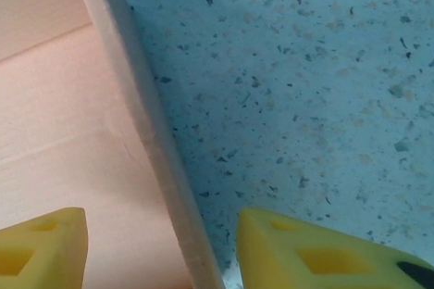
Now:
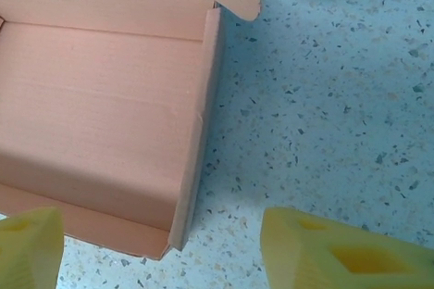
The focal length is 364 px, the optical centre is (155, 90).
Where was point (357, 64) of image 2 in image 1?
[316, 112]
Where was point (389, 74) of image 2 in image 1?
[361, 126]
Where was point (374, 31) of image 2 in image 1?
[339, 58]
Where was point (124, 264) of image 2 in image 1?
out of view
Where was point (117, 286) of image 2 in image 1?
out of view
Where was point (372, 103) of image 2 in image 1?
[338, 171]
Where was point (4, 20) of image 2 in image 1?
out of view
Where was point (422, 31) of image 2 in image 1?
[408, 55]
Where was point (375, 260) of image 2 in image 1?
on the gripper
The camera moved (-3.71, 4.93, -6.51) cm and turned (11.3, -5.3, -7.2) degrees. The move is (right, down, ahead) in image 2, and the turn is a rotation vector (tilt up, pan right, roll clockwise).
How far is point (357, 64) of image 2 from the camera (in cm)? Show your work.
In image 1: (316, 112)
Lens distortion: small
Without the rotation = (316, 112) rotated by (-11.3, 5.3, 7.2) degrees = (356, 213)
Parallax in y = 213 - 64 = 149 px
Pixels from centre = 213 - 90 = 123 px
Depth = (focal length * move down - pixels from centre * move ahead) / parallax = (364 * 4.93 - 123 * (-6.51)) / 149 = (1794.52 - (-800.73)) / 149 = 2595.25 / 149 = 17.4 cm
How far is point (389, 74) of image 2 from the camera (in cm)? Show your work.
In image 1: (361, 126)
Lens distortion: small
Without the rotation = (361, 126) rotated by (-11.3, 5.3, 7.2) degrees = (408, 237)
Parallax in y = 237 - 74 = 163 px
Pixels from centre = 237 - 90 = 147 px
Depth = (focal length * move down - pixels from centre * move ahead) / parallax = (364 * 4.93 - 147 * (-6.51)) / 163 = (1794.52 - (-956.97)) / 163 = 2751.49 / 163 = 16.9 cm
